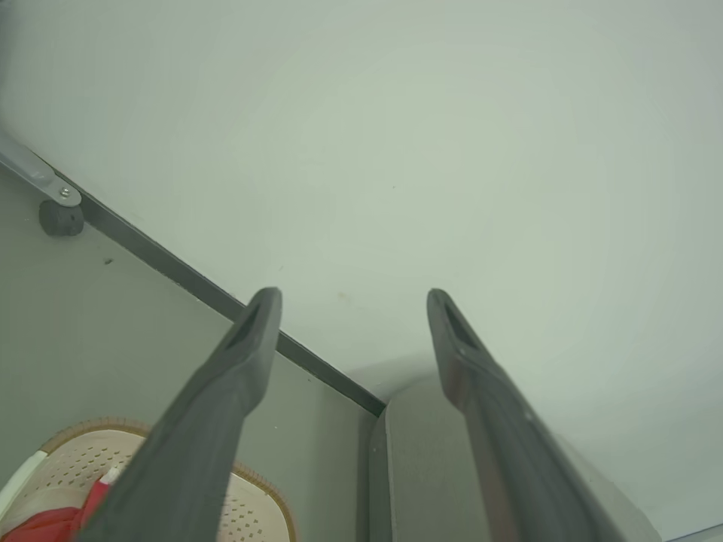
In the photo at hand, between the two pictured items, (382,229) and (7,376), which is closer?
(7,376)

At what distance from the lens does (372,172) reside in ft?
1.80

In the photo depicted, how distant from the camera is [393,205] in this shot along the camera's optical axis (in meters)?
0.58

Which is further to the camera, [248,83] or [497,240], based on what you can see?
[497,240]

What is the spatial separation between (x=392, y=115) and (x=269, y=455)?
577mm

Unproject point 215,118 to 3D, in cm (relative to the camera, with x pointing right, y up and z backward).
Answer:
(-20.5, 21.5, -50.0)

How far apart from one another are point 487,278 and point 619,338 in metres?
0.33

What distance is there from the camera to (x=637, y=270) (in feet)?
2.12

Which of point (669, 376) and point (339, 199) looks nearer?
point (339, 199)

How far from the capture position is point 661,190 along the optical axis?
559 millimetres

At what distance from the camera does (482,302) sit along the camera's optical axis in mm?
696

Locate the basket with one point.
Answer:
[68,467]

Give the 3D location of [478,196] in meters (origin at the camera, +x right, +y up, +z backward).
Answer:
(0.181, 0.114, -0.570)

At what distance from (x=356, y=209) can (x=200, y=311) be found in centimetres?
35.1

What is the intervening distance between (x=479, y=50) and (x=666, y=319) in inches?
24.82

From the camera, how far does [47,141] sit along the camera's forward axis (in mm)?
515

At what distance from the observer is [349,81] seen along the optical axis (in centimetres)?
47.5

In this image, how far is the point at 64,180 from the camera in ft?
1.81
